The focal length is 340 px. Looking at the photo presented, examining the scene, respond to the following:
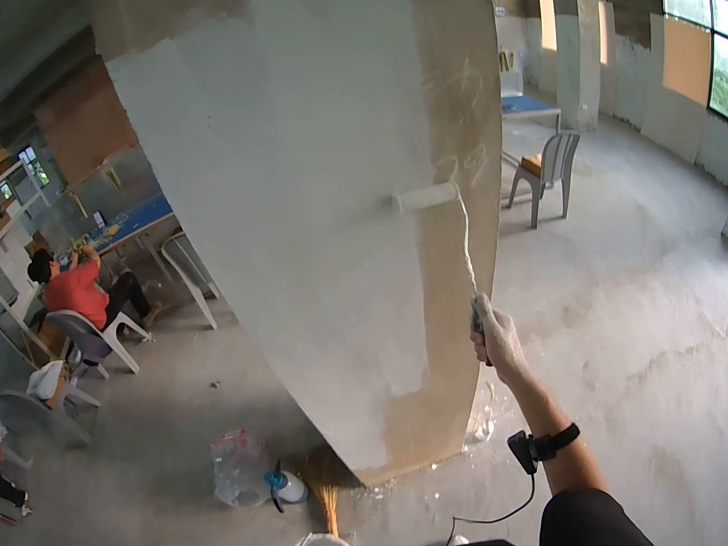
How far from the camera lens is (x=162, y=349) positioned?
7.443ft

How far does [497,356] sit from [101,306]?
2546mm

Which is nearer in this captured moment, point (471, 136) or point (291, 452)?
point (471, 136)

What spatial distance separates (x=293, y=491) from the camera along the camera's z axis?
125.6 cm

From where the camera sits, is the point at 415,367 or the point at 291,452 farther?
the point at 291,452

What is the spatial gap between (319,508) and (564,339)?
1697mm

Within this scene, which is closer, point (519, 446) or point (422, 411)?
point (519, 446)

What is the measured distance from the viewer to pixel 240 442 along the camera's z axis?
4.894 feet

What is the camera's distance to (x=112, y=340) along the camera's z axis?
2002 mm

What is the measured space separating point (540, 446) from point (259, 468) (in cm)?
143.3

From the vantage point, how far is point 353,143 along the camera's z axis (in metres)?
0.444

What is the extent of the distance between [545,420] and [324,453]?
1468 mm

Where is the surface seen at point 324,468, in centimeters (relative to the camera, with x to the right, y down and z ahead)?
(-19.4, 96.7, 148.9)

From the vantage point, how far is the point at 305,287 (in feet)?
1.789

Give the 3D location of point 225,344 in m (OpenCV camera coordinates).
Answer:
(-0.980, 0.487, 2.225)

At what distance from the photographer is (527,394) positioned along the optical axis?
16.37 inches

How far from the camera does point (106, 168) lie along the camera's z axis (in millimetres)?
2260

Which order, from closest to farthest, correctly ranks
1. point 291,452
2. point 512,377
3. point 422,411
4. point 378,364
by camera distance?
point 512,377
point 378,364
point 422,411
point 291,452

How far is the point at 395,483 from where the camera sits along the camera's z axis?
1.387m

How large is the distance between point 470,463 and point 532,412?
1.243m

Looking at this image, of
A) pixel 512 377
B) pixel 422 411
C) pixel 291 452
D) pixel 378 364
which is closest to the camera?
pixel 512 377

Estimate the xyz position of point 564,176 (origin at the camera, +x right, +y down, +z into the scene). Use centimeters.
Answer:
(164.8, -84.6, 239.4)

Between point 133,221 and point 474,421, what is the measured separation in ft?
9.198
